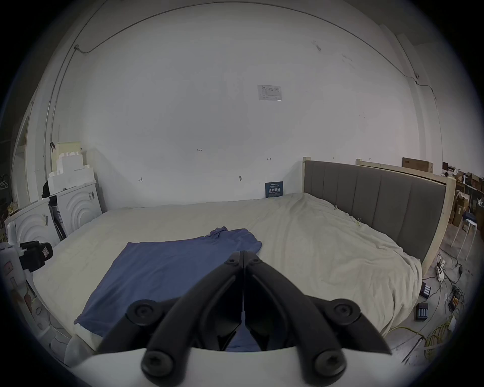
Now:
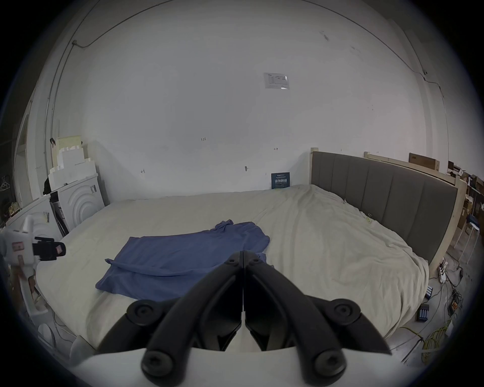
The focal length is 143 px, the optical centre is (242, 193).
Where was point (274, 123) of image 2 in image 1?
[267, 133]
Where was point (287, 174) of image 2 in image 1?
[281, 183]
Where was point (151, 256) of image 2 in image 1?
[149, 260]
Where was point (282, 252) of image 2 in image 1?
[274, 256]
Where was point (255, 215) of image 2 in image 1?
[248, 222]
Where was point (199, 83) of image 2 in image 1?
[195, 95]
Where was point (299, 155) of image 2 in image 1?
[292, 165]
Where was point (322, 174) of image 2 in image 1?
[313, 182]
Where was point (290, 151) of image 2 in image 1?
[283, 161]
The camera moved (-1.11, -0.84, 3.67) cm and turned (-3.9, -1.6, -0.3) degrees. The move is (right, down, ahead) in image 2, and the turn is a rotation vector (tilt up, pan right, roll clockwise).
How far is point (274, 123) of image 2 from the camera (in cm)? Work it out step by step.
In image 1: (267, 133)
Lens distortion: too large to triangulate
Depth by eye ≈ 111.9 cm
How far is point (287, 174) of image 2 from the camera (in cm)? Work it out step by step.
In image 1: (281, 183)
Lens distortion: small
Without the rotation = (281, 183) rotated by (3.9, 1.6, 0.3) degrees = (286, 173)
Parallax in x = 286 - 287 = -1 px, too small to triangulate
Depth by eye ≈ 126.4 cm
